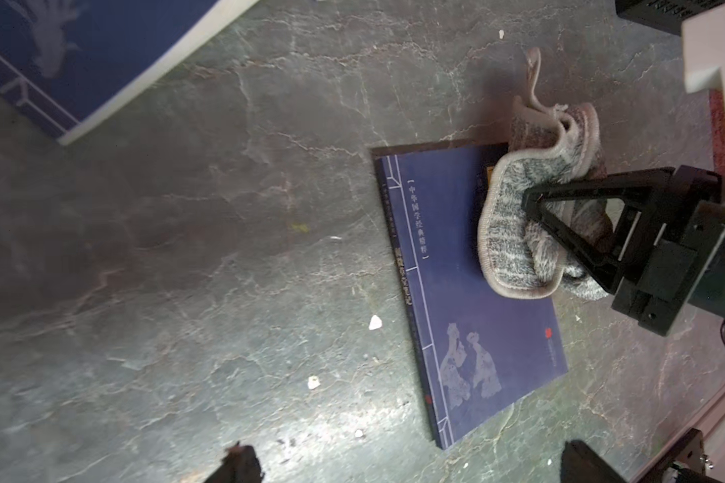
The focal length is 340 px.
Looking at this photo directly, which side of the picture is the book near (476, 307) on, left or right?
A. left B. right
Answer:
B.
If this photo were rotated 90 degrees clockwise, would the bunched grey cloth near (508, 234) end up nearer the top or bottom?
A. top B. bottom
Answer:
B.
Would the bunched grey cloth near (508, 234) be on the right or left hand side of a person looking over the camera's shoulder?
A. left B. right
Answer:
B.
